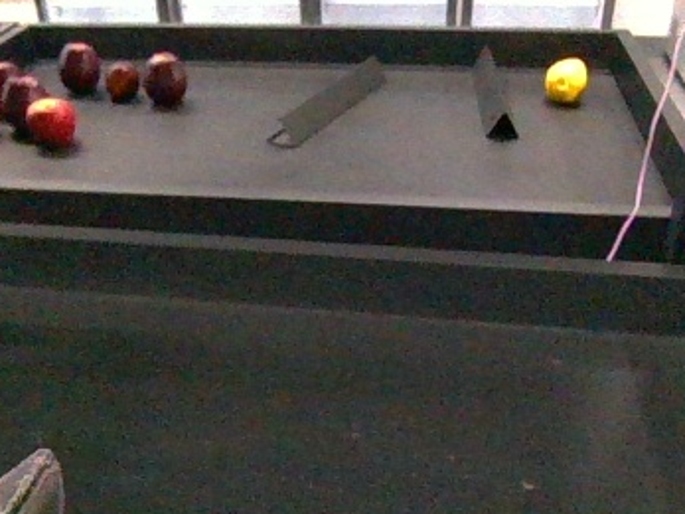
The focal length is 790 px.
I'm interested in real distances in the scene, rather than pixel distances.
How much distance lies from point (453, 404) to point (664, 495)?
0.188 metres

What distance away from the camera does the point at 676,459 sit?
650 mm

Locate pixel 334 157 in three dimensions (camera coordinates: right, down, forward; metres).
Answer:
(-0.013, -0.146, 1.176)

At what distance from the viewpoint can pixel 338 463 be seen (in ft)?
2.102

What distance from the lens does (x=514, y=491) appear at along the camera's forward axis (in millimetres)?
617

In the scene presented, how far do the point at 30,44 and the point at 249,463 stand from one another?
1.258 meters

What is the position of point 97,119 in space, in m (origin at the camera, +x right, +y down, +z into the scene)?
(-0.412, -0.229, 1.326)

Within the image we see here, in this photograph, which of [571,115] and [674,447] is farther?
[571,115]

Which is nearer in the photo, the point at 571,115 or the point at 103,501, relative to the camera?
the point at 103,501

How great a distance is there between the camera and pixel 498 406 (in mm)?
705

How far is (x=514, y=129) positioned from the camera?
4.048 ft

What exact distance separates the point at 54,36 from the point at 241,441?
1223mm

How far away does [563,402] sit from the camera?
2.332ft

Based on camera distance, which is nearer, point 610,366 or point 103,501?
point 103,501

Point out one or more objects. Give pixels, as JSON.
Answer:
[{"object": "table", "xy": [340, 279]}]

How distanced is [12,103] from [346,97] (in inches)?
21.68

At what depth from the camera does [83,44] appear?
1.597 metres

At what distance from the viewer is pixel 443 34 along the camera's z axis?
4.952ft
